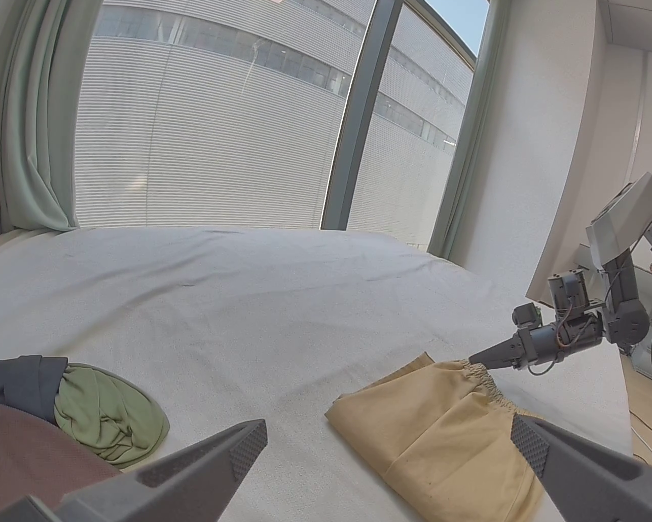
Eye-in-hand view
Looking through the camera, the spot at (196, 288) is about 560 mm away.
Looking through the camera, the spot at (288, 102) is about 1268 mm away.
Looking through the camera, the spot at (341, 443) is about 257 mm away.
Looking through the camera, the spot at (177, 161) is about 1094 mm away.
